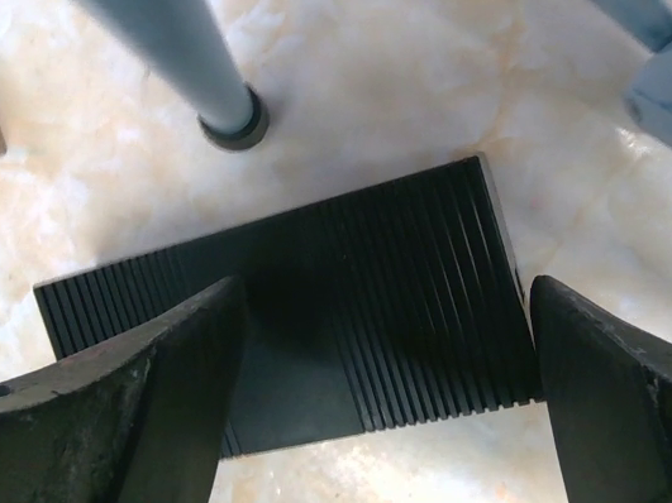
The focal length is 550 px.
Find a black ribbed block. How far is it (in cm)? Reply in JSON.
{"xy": [390, 346], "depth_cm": 16.2}
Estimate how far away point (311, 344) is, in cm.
16.5
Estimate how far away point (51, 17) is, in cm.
18.6
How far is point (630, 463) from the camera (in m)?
0.086
